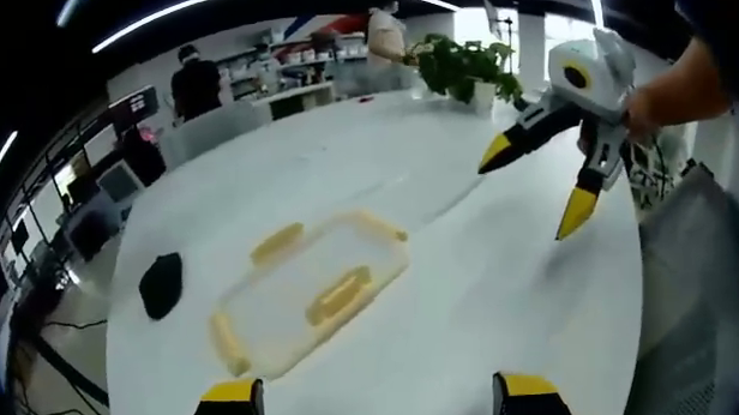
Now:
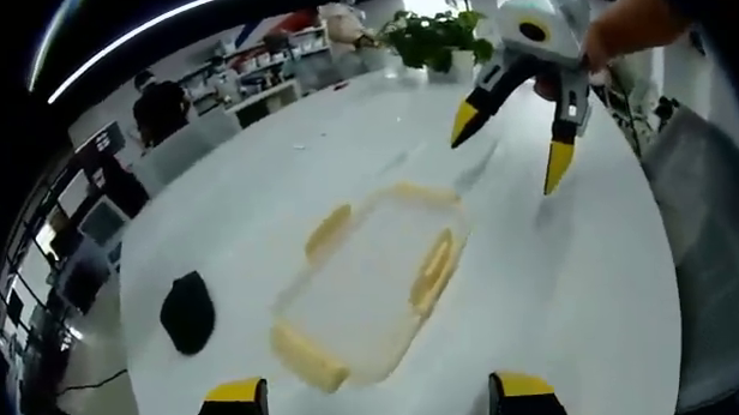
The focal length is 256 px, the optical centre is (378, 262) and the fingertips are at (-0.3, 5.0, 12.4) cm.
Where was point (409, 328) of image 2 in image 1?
[307, 343]
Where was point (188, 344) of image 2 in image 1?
[155, 311]
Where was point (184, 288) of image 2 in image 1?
[163, 265]
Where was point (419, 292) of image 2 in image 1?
[316, 315]
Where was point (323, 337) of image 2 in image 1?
[246, 333]
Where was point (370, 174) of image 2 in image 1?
[344, 196]
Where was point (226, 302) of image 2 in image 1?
[193, 284]
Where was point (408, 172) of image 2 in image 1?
[377, 201]
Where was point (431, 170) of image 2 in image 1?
[399, 203]
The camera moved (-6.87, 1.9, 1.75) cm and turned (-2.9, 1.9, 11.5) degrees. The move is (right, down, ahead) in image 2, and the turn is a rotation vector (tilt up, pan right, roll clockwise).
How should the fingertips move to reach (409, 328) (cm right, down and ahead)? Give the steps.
Same point in image 1: (307, 343)
Lens distortion: small
Without the rotation = (307, 343) rotated by (2.9, -1.9, -11.5) degrees = (315, 343)
Parallax in x = 315 - 409 = -94 px
Pixels from centre = 315 - 378 = -63 px
Depth = (focal length * move right - pixels from centre * move ahead) / parallax = (256 * (-6.87) - (-63) * 1.75) / (-94) = (-1758.72 - (-110.25)) / (-94) = -1648.47 / (-94) = 17.5 cm
Right of the camera = (x - centre x) * depth / focal length = (409 - 378) * 17.5 / 256 = 2.1 cm
Down from the camera = (y - centre y) * depth / focal length = (328 - 262) * 17.5 / 256 = 4.5 cm
From the fingertips = (right, down, depth) - fingertips = (2.1, 4.5, 17.5) - (-0.3, 5.0, 12.4) = (2.4, -0.5, 5.1) cm
Would the fingertips close on that exact spot? no
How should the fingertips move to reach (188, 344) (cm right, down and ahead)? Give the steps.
Same point in image 1: (155, 311)
Lens distortion: too large to triangulate
Depth by eye ≈ 18.7 cm
Right of the camera ≈ -18.3 cm
Down from the camera ≈ 8.0 cm
From the fingertips = (right, down, depth) - fingertips = (-18.3, 8.0, 18.7) - (-0.3, 5.0, 12.4) = (-18.0, 3.0, 6.3) cm
Would the fingertips close on that exact spot? no
